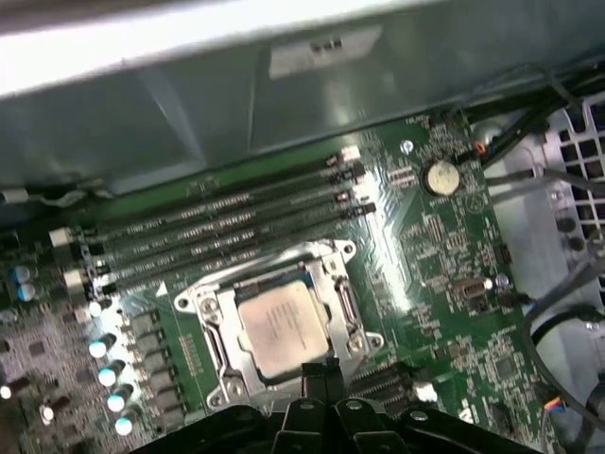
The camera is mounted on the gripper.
> which of the cpu cover @ column 342, row 305 and point column 167, row 121 does the camera see from farther away
The cpu cover @ column 342, row 305
> What's the distance to point column 406, row 193 from the camera position?
8.7 in
> Determine whether point column 268, row 137 is positioned farther from the camera than point column 369, row 150.
No
> How much distance separates the camera from point column 185, row 251?
7.8 in
